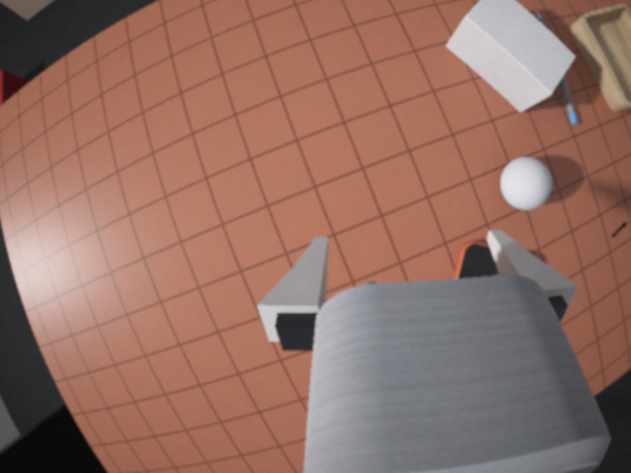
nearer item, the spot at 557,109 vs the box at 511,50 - The box at 511,50.
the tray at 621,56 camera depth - 25.2 cm.
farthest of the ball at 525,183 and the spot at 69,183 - The spot at 69,183.
